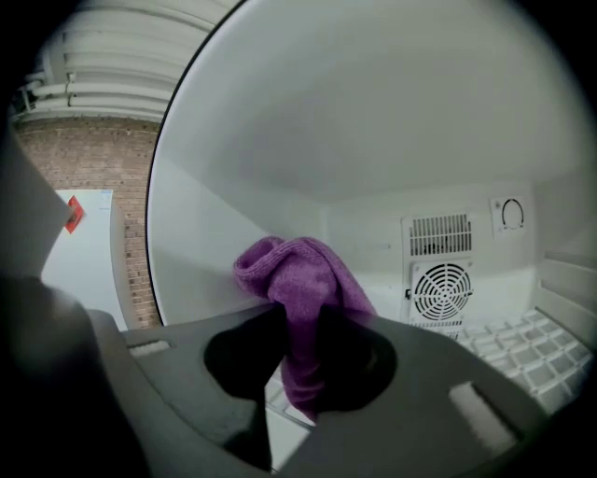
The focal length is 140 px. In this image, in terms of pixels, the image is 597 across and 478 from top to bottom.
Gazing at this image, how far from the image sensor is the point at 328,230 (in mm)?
205

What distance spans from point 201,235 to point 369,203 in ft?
0.606

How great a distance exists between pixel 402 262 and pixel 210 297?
204 millimetres

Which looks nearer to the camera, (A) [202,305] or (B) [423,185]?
(A) [202,305]

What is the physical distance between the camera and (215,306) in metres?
0.083

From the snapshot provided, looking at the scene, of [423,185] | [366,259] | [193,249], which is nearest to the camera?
[193,249]

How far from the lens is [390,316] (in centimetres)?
16.4

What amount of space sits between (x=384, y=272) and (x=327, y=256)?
123 mm

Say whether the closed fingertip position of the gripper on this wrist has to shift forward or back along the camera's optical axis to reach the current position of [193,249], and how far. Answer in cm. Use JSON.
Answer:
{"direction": "back", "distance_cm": 3.2}

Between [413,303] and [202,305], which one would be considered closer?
[202,305]

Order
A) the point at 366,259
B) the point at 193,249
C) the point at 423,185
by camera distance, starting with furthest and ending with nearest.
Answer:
the point at 366,259 > the point at 423,185 > the point at 193,249

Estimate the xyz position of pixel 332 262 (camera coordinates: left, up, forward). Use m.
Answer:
(-0.020, -0.018, 0.093)

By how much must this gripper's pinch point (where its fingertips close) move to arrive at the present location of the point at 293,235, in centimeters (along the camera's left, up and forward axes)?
(0.3, 5.4, 4.9)

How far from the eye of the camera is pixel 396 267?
0.161 m

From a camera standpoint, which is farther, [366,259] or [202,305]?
[366,259]

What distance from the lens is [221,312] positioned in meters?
0.085

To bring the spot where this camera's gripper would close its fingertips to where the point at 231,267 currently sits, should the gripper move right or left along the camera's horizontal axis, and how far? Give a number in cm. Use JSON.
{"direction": "left", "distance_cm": 4.7}

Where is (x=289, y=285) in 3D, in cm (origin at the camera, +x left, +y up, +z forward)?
(0.9, -3.3, 9.1)

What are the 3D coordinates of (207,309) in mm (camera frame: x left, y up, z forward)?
(63, -49, 77)

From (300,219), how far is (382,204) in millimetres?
107

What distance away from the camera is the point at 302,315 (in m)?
0.088

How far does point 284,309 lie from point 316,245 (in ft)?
0.163

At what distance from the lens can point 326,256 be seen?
94 millimetres

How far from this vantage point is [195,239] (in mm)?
75

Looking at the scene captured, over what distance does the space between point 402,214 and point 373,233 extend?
0.146 feet

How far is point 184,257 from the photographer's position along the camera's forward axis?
0.069 m

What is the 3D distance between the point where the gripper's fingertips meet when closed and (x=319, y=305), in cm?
2.7
